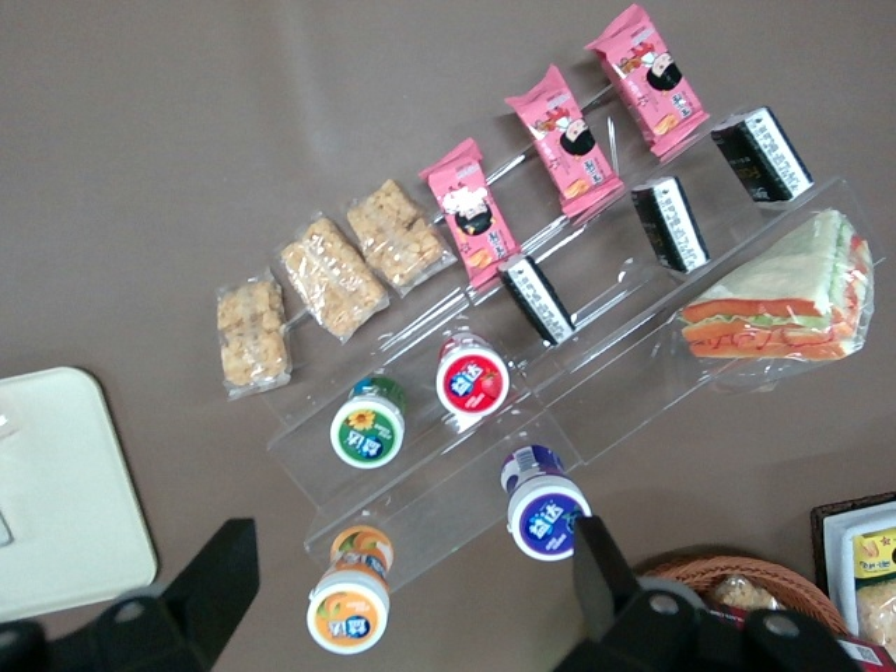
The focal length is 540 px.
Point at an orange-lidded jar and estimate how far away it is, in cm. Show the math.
Pixel: (346, 611)
Opposite edges: (315, 587), (388, 592)
Apparent size = √((388 - 315)² + (592 - 587)²) = 73 px
Real size ≈ 5.0 cm
Distance from the camera = focal length × real size / apparent size = 540 × 5.0 / 73 = 37.0 cm
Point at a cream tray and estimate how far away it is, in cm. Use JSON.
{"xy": [55, 490], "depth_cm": 58.9}
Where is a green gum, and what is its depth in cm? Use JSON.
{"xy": [366, 427], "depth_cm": 41.1}
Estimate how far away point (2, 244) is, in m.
0.548
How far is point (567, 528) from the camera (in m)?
0.359
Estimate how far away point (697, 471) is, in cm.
60.2
